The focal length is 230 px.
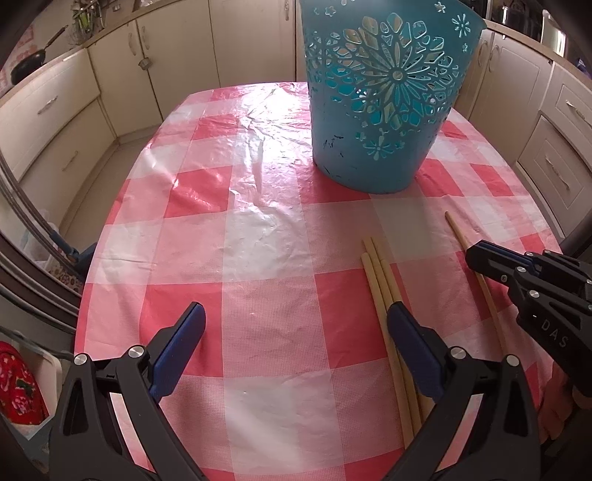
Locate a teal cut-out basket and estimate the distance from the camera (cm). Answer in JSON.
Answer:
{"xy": [374, 122], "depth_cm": 12.1}

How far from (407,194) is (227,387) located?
0.625 ft

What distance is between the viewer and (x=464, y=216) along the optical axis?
0.160 m

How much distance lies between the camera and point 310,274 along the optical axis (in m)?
0.134

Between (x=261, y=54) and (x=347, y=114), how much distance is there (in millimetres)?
1013

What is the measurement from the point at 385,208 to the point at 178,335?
0.160 meters

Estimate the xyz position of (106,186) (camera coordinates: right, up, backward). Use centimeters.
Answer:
(-95.1, 27.1, -83.3)

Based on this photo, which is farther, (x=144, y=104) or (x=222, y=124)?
(x=144, y=104)

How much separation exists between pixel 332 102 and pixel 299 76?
1023 mm

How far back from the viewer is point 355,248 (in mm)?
145

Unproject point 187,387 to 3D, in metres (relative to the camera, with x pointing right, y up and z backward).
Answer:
(-0.057, -0.078, -0.093)

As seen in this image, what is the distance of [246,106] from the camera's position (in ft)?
0.868

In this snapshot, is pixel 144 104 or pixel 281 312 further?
pixel 144 104

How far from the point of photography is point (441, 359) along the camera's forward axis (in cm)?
6.2

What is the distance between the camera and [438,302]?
4.74 inches

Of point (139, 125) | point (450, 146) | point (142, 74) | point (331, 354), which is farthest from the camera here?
point (139, 125)

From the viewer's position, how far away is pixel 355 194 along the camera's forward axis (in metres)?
0.173

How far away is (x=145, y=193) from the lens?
173 mm

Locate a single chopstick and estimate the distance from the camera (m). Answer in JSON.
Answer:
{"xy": [459, 233], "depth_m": 0.150}

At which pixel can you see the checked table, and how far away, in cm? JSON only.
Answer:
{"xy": [259, 241], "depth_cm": 14.8}
